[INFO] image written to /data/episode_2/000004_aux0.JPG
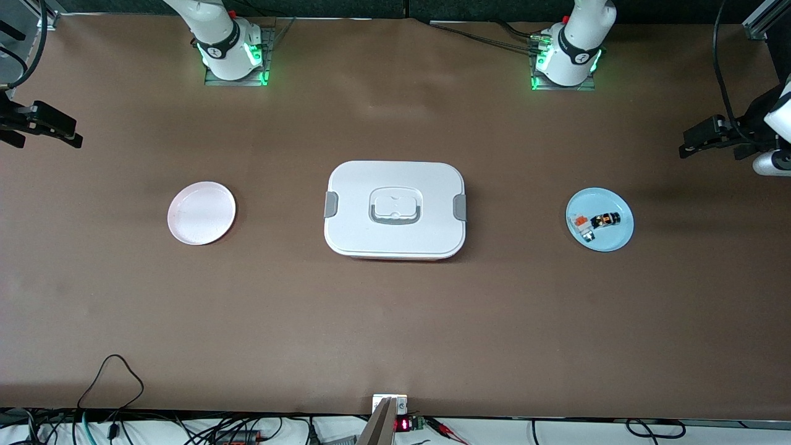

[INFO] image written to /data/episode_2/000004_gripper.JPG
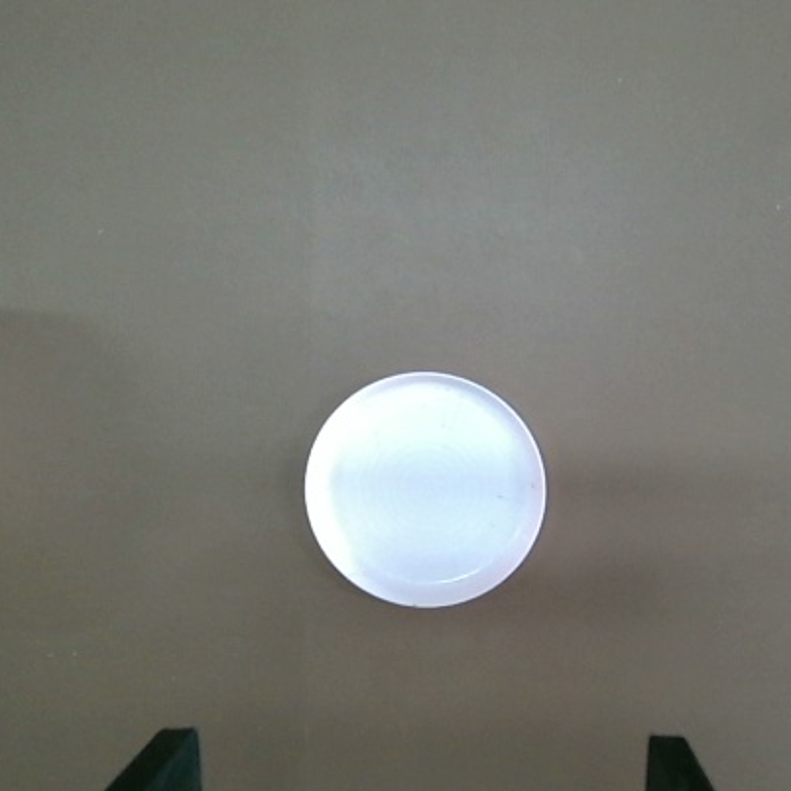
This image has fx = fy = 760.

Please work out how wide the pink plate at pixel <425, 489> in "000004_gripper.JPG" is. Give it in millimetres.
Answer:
187 mm.
